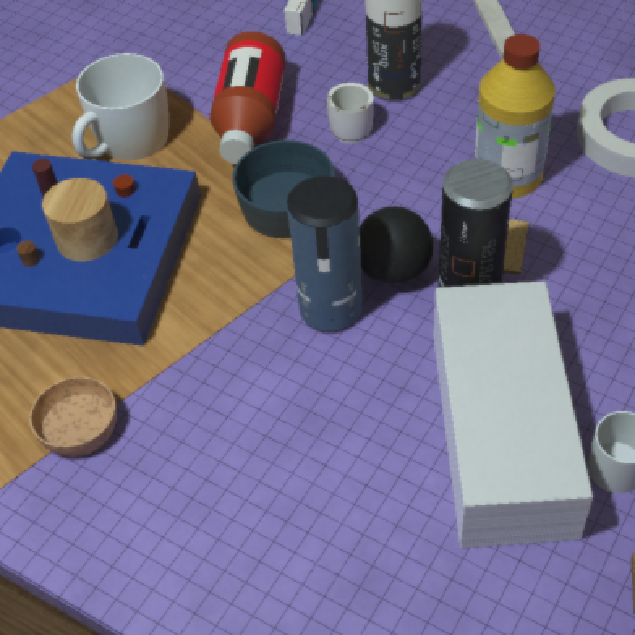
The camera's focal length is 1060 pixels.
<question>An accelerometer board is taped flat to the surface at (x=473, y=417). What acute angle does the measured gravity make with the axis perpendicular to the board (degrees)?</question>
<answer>0</answer>
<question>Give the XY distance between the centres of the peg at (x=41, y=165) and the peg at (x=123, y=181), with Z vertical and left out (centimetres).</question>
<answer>6</answer>
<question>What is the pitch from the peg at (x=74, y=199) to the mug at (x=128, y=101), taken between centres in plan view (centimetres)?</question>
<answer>16</answer>
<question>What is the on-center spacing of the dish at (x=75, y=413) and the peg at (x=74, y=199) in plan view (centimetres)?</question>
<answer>17</answer>
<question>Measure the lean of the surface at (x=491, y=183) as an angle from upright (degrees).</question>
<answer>90</answer>
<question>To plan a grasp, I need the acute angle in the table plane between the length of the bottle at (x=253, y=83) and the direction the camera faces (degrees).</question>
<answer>10</answer>
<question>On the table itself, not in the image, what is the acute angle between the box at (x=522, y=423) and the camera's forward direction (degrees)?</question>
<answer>2</answer>
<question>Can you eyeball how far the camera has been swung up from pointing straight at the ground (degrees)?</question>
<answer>39</answer>
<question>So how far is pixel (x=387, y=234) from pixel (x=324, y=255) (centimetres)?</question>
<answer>8</answer>
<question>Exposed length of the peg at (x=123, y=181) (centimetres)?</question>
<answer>1</answer>
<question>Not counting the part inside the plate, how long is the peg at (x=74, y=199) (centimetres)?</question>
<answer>5</answer>
